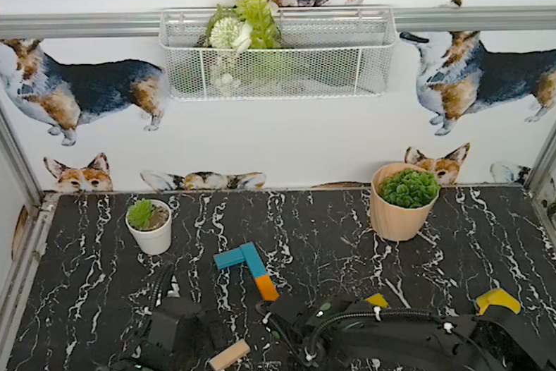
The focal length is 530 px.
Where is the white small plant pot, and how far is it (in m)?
(150, 221), 1.069 m
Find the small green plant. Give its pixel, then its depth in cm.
(140, 216), 106.0 cm
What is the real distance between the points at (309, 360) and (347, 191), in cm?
62.7
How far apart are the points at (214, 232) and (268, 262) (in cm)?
14.7
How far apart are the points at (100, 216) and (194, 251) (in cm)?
24.8
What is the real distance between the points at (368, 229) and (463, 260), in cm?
20.8
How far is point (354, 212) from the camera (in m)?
1.207
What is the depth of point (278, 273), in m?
1.095
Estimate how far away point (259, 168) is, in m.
1.244
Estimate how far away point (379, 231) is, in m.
1.139
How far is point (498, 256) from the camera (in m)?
1.124
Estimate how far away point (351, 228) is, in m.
1.176
